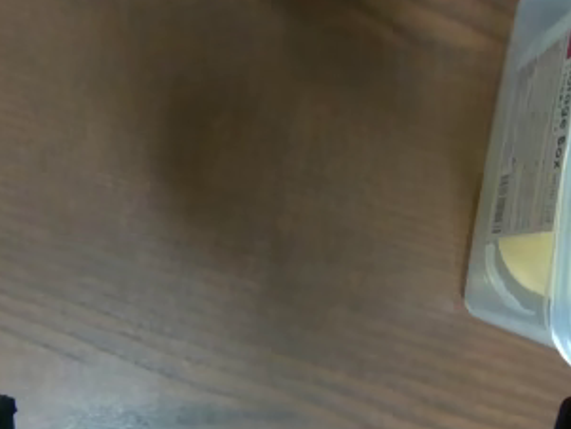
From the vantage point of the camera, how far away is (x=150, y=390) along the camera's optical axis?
26.8 centimetres

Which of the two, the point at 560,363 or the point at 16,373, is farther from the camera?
the point at 560,363

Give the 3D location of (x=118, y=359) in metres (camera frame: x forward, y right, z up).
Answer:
(0.267, -0.073, -0.063)

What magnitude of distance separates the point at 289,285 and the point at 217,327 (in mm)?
37

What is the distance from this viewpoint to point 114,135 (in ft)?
0.901

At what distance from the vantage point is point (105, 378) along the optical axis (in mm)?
266

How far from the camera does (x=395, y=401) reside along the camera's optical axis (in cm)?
28.4

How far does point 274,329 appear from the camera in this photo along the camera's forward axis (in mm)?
278

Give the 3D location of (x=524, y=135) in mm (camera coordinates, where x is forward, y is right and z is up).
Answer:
(259, 100, 33)

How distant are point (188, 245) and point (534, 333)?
0.146m

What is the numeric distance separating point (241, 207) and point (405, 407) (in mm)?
118

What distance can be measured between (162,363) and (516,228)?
15.9 centimetres

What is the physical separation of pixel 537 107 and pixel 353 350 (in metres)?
0.131

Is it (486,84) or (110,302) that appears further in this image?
(486,84)

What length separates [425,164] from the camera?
29.5 cm

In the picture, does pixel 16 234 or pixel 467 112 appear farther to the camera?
pixel 467 112

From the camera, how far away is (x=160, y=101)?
0.279 meters

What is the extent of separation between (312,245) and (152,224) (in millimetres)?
73

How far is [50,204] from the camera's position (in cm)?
26.8

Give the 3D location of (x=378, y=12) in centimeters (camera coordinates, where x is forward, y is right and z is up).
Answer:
(29.7, 4.5, 9.7)

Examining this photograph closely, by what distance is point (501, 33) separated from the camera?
12.05 inches
